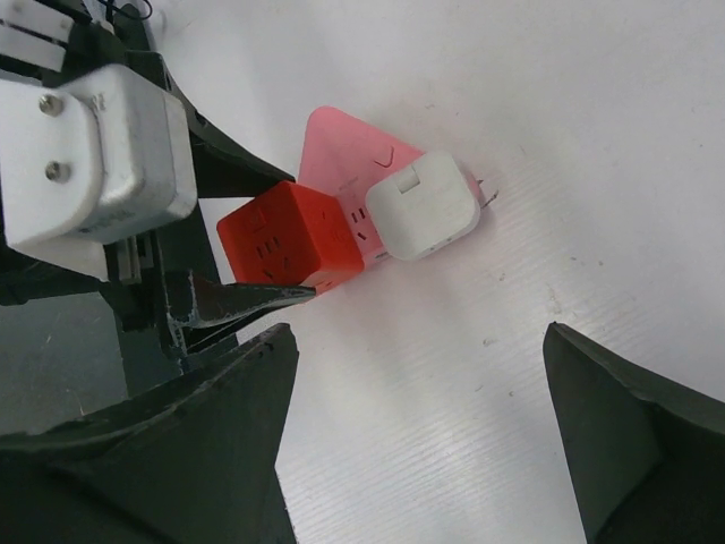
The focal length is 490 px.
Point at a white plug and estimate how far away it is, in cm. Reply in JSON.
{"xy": [423, 203], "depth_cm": 29.6}
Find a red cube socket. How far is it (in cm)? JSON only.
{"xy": [289, 244], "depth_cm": 26.8}
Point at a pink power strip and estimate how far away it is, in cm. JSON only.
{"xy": [352, 153], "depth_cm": 33.1}
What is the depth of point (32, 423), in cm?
47.0
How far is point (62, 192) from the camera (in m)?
0.127
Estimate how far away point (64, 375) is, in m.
0.468
